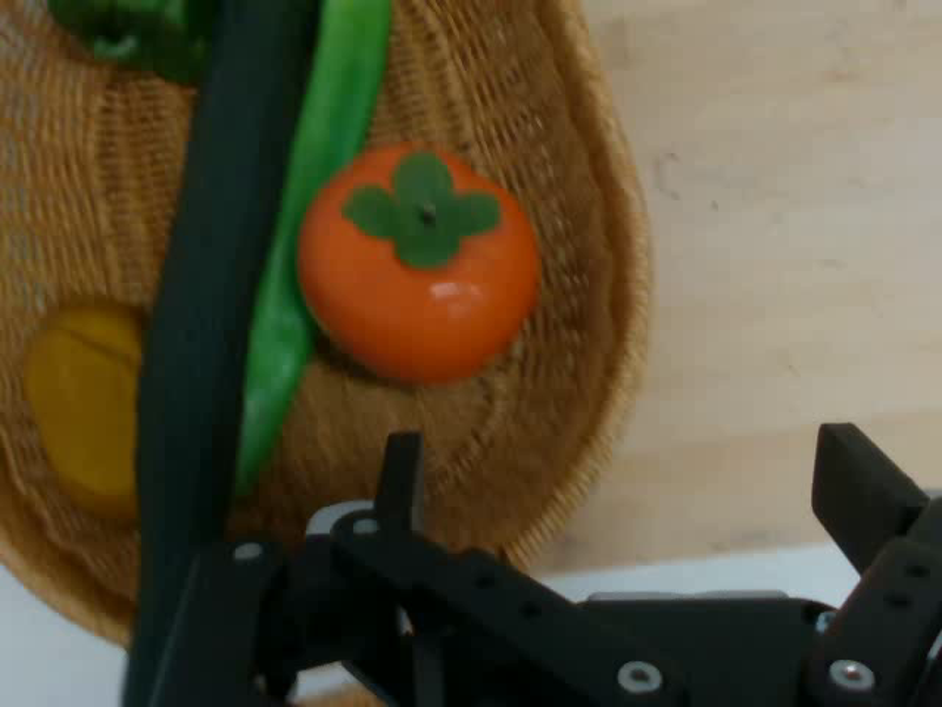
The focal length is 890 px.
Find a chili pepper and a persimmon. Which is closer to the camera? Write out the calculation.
Chili pepper: at (355, 25), depth ~ 36.7 cm
Persimmon: at (420, 257), depth ~ 29.8 cm
Compare the depths: 29.8 < 36.7
Closer to the camera: persimmon
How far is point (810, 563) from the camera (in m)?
0.331
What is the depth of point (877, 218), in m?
0.360
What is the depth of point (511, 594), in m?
0.113
